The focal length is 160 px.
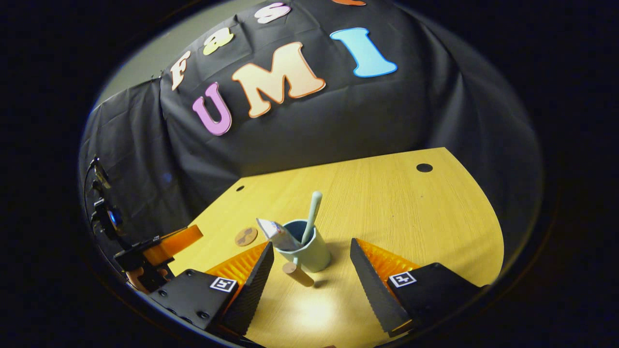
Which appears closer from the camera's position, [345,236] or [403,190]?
[345,236]

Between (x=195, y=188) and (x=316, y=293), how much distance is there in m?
1.210

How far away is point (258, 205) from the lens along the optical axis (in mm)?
524

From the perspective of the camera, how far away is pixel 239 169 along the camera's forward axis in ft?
2.686

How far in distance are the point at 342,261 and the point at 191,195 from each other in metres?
1.216

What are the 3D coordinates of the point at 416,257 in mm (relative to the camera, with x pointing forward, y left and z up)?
(171, -169, -142)

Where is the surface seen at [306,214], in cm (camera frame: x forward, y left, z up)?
(39.2, 0.8, -10.5)

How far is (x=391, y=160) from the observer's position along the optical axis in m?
0.466

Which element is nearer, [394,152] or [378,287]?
[378,287]

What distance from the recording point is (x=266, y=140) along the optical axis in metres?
0.685

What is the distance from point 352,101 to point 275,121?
0.332m

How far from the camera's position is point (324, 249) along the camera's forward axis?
0.720 feet

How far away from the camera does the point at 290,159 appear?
0.708 metres

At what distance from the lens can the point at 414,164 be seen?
39.3 cm

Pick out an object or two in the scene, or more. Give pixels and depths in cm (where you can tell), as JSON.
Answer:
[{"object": "toothpaste tube", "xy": [276, 233]}, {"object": "cup", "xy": [310, 251], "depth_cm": 19.3}]

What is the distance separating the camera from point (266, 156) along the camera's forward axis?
73.5cm

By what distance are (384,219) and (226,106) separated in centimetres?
81.9

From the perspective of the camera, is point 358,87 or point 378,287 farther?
point 358,87
